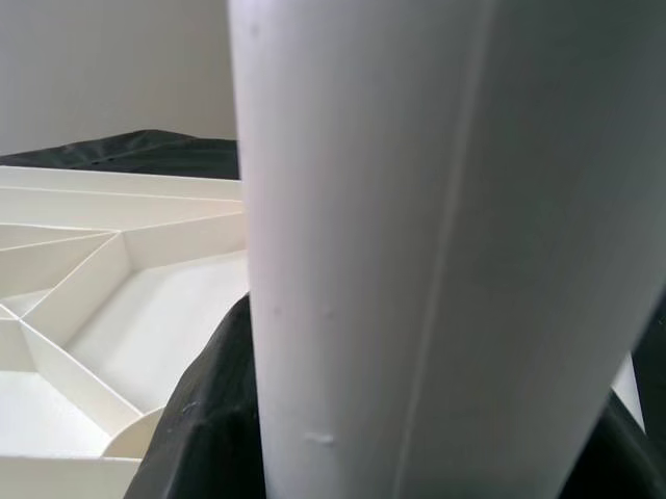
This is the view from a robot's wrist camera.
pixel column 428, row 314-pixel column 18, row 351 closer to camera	pixel column 428, row 314
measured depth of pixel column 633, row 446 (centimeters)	6.1
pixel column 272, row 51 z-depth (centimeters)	4.2
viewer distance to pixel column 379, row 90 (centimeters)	3.9
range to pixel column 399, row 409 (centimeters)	5.4
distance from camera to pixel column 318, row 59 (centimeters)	4.0
